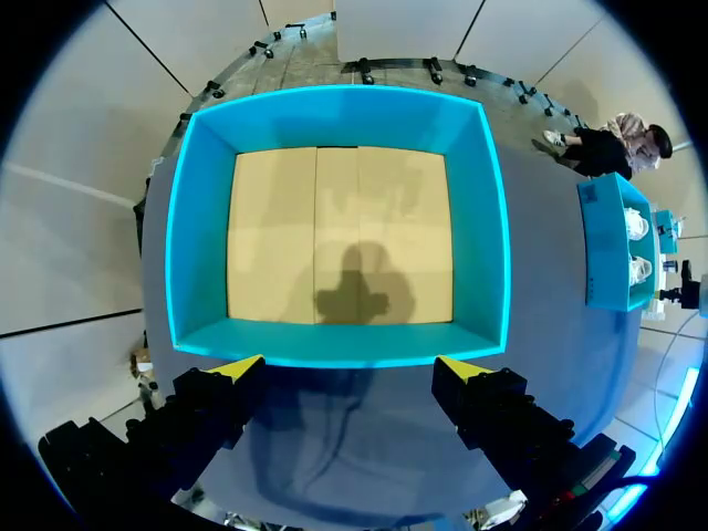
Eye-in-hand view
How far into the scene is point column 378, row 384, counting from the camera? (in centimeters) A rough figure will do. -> 34
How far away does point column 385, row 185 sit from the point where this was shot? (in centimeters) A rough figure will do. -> 34
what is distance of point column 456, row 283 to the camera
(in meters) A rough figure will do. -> 0.33
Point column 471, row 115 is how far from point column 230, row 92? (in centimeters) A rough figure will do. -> 176
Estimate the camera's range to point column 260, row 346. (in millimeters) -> 229
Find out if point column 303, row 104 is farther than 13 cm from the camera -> Yes.
